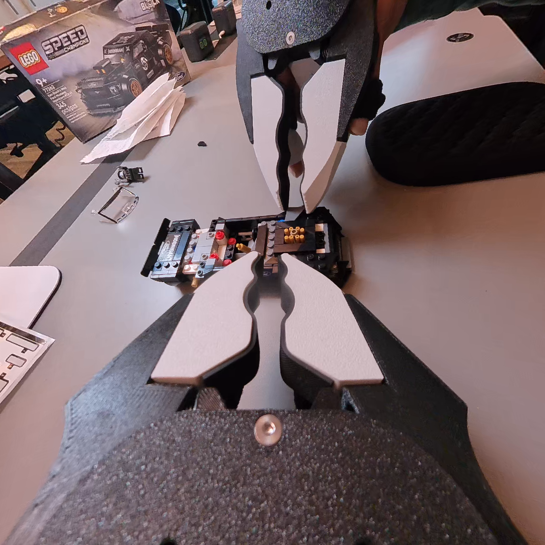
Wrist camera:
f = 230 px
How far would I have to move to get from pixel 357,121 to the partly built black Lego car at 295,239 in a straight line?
around 90 millimeters
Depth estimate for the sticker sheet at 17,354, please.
around 200 millimeters
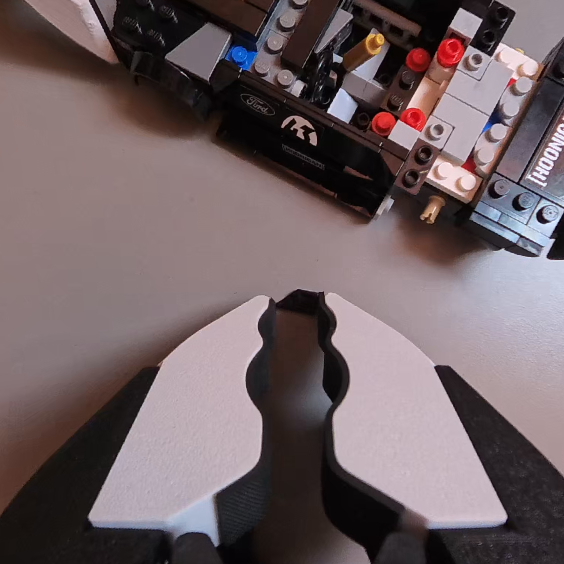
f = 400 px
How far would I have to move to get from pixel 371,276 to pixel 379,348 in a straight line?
around 52 millimeters
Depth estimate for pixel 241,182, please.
around 154 millimeters
